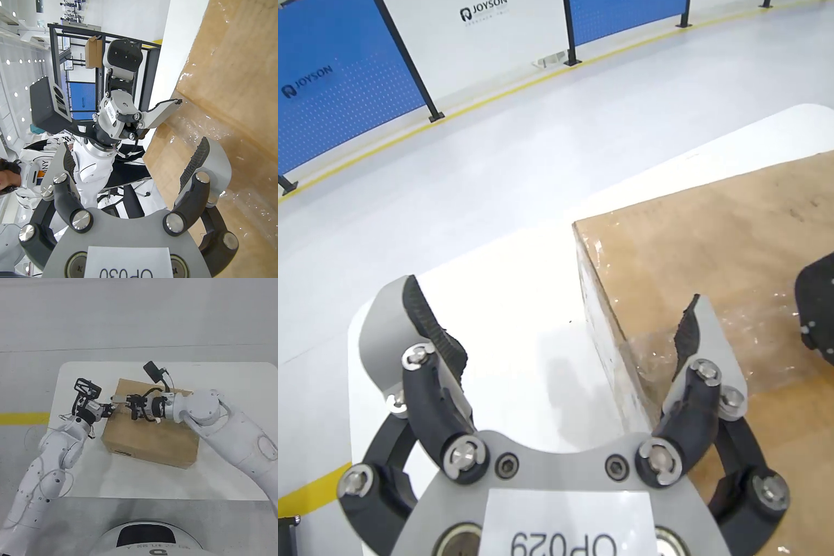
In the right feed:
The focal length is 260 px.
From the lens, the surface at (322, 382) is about 104.0 cm away.
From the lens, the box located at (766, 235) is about 14.2 cm away.
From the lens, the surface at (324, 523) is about 75.8 cm away.
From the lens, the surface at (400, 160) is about 199.3 cm away.
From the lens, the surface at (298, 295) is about 135.1 cm away.
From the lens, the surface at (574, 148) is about 169.2 cm away.
